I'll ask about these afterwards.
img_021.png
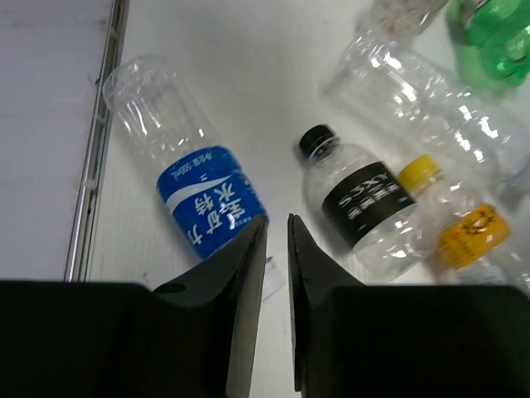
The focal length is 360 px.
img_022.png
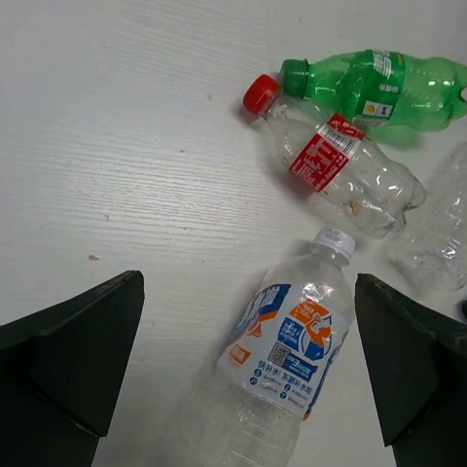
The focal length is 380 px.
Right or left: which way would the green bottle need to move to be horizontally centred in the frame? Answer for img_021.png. Left.
